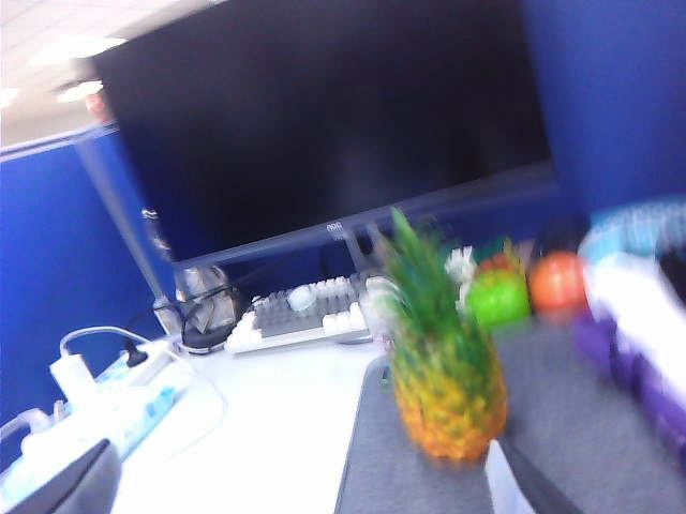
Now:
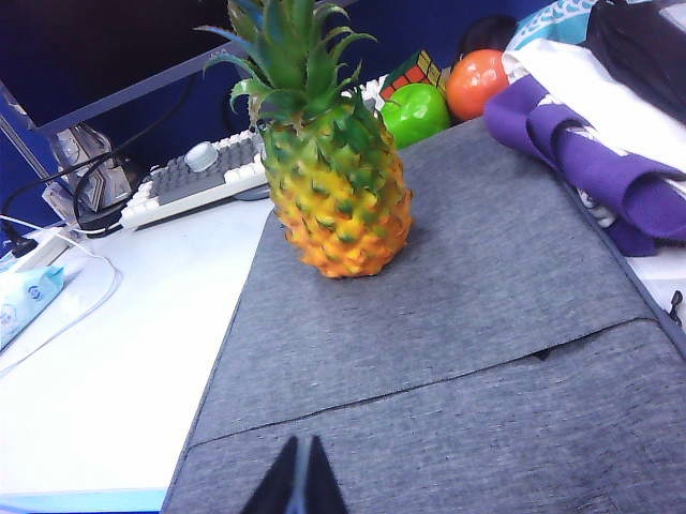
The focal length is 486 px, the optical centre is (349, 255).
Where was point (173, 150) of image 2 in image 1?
[275, 285]
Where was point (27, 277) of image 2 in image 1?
[146, 395]
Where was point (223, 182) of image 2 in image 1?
[320, 325]
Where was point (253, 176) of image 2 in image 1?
[349, 325]
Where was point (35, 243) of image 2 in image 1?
[146, 355]
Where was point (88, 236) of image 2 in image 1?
[191, 353]
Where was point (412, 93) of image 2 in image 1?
[499, 280]
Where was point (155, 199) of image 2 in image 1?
[259, 331]
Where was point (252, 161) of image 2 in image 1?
[348, 309]
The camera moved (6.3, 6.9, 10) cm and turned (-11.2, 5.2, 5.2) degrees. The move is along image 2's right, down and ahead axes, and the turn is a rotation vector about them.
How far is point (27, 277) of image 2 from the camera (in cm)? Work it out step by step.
Match in image 1: (146, 395)
Lens distortion: small
Without the rotation = (146, 395) rotated by (11.2, -5.2, -5.2) degrees = (111, 320)
Disparity in x = 111 - 27 = 84 px
Pixels from centre = 111 - 349 = -238 px
Depth = (focal length * move right - pixels from centre * move ahead) / disparity = (486 * 6.3 - (-238) * 10) / 84 = (3061.8 - (-2380)) / 84 = 5441.8 / 84 = 64.8 cm
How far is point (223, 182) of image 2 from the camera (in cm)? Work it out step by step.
Match in image 1: (320, 325)
Lens distortion: small
Without the rotation = (320, 325) rotated by (11.2, -5.2, -5.2) degrees = (278, 234)
Disparity in x = 278 - 223 = 55 px
Pixels from centre = 278 - 349 = -71 px
Depth = (focal length * move right - pixels from centre * move ahead) / disparity = (486 * 6.3 - (-71) * 10) / 55 = (3061.8 - (-710)) / 55 = 3771.8 / 55 = 68.6 cm
